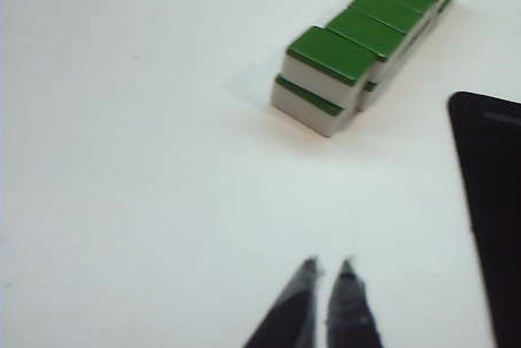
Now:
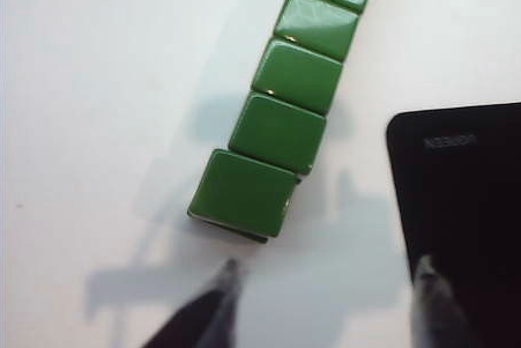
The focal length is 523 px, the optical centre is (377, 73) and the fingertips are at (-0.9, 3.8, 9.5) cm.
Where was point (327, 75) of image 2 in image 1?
[409, 15]
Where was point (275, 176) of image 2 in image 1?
[360, 51]
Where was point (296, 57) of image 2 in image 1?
[386, 0]
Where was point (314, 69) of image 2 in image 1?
[399, 10]
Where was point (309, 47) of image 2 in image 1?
out of view
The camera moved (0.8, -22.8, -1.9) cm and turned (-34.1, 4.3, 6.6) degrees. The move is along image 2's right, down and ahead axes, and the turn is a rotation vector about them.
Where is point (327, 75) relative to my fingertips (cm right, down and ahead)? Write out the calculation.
In image 1: (409, 15)
Lens distortion: small
Corrected for the turn = (409, 15) rotated by (34.1, -4.3, -6.6) degrees = (341, -374)
Shift in y = -374 − 75 = -449 px
Pixels from centre = -374 − 73 = -447 px
Depth = (focal length × move down − pixels from centre × move ahead) / shift = (523 × (-22.8) − (-447) × (-1.9)) / (-449) = (-11924.4 − 849.3) / (-449) = -12773.7 / (-449) = 28.4 cm
Right of the camera = (x − centre x) × depth / focal length = (327 − 377) × 28.4 / 523 = -2.7 cm
Down from the camera = (y − centre y) × depth / focal length = (75 − 73) × 28.4 / 523 = 0.1 cm
From the fingertips = (right, down, depth) − fingertips = (-2.7, 0.1, 28.4) − (-0.9, 3.8, 9.5) = (-1.8, -3.7, 18.9) cm
Between the fingers? no
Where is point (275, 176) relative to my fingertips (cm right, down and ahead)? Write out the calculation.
In image 1: (360, 51)
Lens distortion: small
Corrected for the turn = (360, 51) rotated by (34.1, -4.3, -6.6) degrees = (286, -309)
Shift in y = -309 − 176 = -485 px
Pixels from centre = -309 − 73 = -382 px
Depth = (focal length × move down − pixels from centre × move ahead) / shift = (523 × (-22.8) − (-382) × (-1.9)) / (-485) = (-11924.4 − 725.8) / (-485) = -12650.2 / (-485) = 26.1 cm
Right of the camera = (x − centre x) × depth / focal length = (275 − 377) × 26.1 / 523 = -5.1 cm
Down from the camera = (y − centre y) × depth / focal length = (176 − 73) × 26.1 / 523 = 5.1 cm
From the fingertips = (right, down, depth) − fingertips = (-5.1, 5.1, 26.1) − (-0.9, 3.8, 9.5) = (-4.2, 1.3, 16.6) cm
Between the fingers? no
